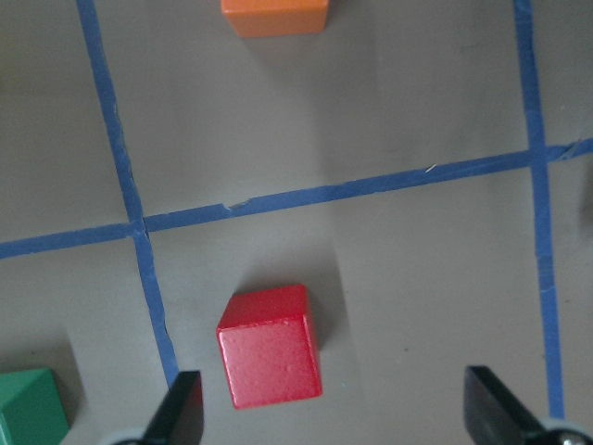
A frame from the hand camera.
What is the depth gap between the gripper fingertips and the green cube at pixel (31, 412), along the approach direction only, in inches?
Approximately 3.5in

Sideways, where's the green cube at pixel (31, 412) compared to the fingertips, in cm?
Left: 17.2cm

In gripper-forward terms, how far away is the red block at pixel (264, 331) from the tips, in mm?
Approximately 64mm

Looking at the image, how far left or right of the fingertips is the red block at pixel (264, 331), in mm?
Left: 30mm

